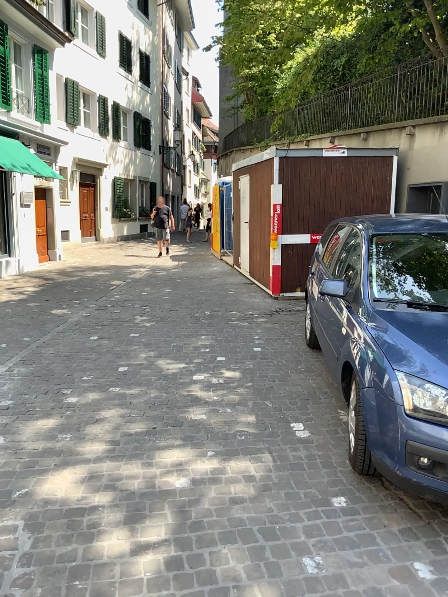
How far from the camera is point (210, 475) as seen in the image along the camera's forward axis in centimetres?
287

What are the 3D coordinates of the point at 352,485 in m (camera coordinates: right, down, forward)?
(0.71, 1.05, 2.77)

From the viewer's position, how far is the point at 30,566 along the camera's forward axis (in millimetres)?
2164

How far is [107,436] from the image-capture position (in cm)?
339

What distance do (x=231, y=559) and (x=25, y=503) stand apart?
1159 mm

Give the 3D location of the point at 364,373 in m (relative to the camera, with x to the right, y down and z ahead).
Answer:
(0.71, 0.39, 2.55)

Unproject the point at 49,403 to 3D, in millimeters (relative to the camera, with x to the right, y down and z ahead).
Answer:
(-1413, 857, 3990)

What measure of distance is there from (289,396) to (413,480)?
1777mm

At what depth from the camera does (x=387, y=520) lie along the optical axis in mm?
2469

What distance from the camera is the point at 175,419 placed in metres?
3.66

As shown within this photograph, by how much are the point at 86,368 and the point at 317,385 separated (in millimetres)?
2224

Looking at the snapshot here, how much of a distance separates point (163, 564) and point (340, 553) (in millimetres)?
799

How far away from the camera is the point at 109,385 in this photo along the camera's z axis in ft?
14.5

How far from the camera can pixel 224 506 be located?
258 cm

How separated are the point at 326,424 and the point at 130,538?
1709 mm

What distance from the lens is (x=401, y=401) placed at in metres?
2.37

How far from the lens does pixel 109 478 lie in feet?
9.34
